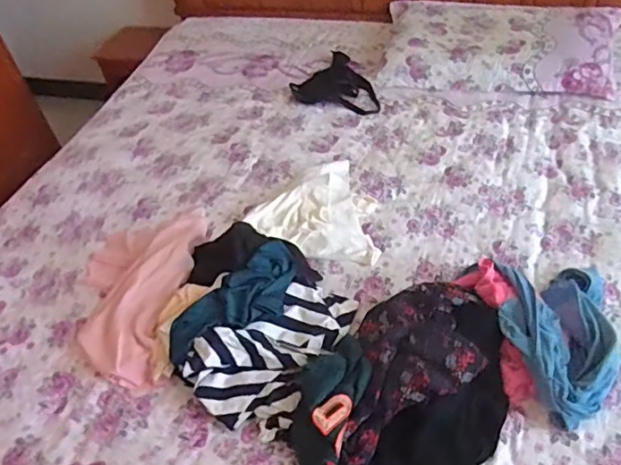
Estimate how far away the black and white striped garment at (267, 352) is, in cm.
103.0
